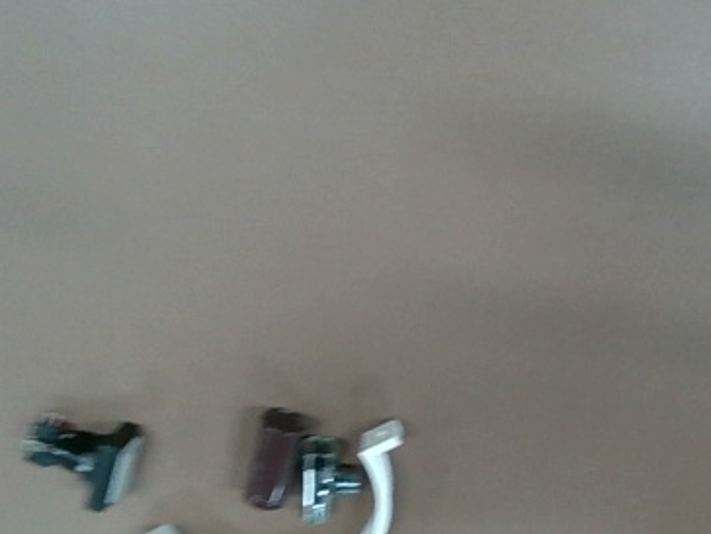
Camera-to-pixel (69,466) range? 49.8 centimeters.
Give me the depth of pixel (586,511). 52.7 centimeters.
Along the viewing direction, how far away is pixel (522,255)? 46.9 centimeters.
